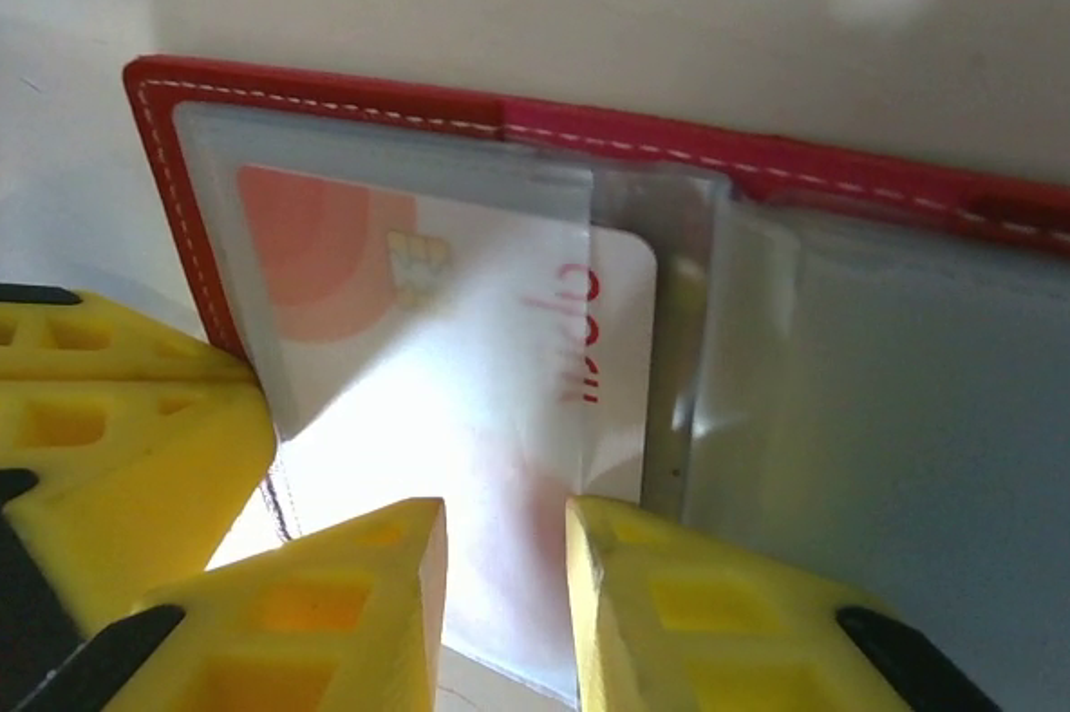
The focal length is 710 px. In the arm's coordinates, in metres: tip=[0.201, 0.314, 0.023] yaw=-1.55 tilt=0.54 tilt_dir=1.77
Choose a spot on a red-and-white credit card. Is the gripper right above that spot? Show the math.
Red-and-white credit card: at (469, 333)
Where the gripper would land: (526, 511)
Error right in the picture ≈ -0.008 m
Error up in the picture ≈ 0.027 m
Picture right, in the arm's axes = (cos(yaw), sin(yaw)) = (cos(-1.55), sin(-1.55)) = (0.021, -1.000)
Picture up, in the arm's axes = (-sin(yaw), cos(yaw)) = (1.000, 0.021)
Move = error right · picture right + error up · picture up = -0.008 · (0.021, -1.000) + 0.027 · (1.000, 0.021) = (0.027, 0.009) m
Goal = tip + move = (0.201, 0.314) + (0.027, 0.009) = (0.228, 0.323) m
Length of the move = √(0.027² + 0.009²) = 0.028 m
Lined up (within 0.02 m)? 0.028 ≥ 0.02, so no
